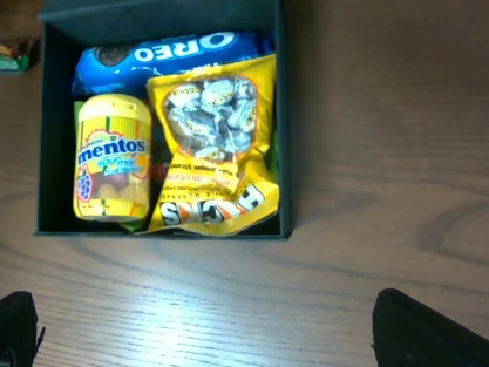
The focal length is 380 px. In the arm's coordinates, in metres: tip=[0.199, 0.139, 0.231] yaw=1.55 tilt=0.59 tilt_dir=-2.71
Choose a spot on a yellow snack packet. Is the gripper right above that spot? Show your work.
Yellow snack packet: pixel (211, 102)
Where the gripper would land: (279, 250)
Error right in the image: about -0.045 m
Error up in the image: about 0.114 m
Image right, in the arm's axes = (cos(yaw), sin(yaw)) = (cos(1.55), sin(1.55)) = (0.021, 1.000)
Image up, in the arm's axes = (-sin(yaw), cos(yaw)) = (-1.000, 0.021)
Move = error right * image right + error up * image up = -0.045 * (0.021, 1.000) + 0.114 * (-1.000, 0.021) = (-0.115, -0.043) m
Goal = tip + move = (0.199, 0.139) + (-0.115, -0.043) = (0.084, 0.096) m
Length of the move = sqrt((-0.115)^2 + (-0.043)^2) = 0.123 m
Lined up (within 0.02 m)? 0.123 >= 0.02, so no
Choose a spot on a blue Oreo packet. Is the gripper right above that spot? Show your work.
Blue Oreo packet: pixel (115, 69)
Where the gripper would land: (279, 250)
Error right in the image: about -0.135 m
Error up in the image: about 0.155 m
Image right, in the arm's axes = (cos(yaw), sin(yaw)) = (cos(1.55), sin(1.55)) = (0.021, 1.000)
Image up, in the arm's axes = (-sin(yaw), cos(yaw)) = (-1.000, 0.021)
Move = error right * image right + error up * image up = -0.135 * (0.021, 1.000) + 0.155 * (-1.000, 0.021) = (-0.158, -0.132) m
Goal = tip + move = (0.199, 0.139) + (-0.158, -0.132) = (0.041, 0.007) m
Length of the move = sqrt((-0.158)^2 + (-0.132)^2) = 0.206 m
Lined up (within 0.02 m)? 0.206 >= 0.02, so no
